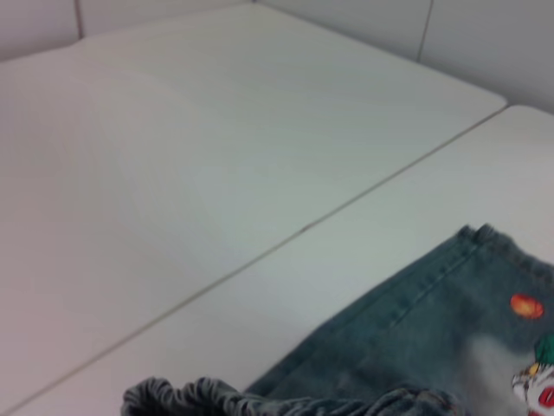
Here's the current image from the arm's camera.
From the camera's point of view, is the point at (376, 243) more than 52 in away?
No.
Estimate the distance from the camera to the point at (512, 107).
31.6 in.
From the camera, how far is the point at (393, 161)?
26.0 in.
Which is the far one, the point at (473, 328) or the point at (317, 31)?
The point at (317, 31).
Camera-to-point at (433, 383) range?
15.5 in.
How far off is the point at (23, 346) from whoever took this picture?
16.1 in.
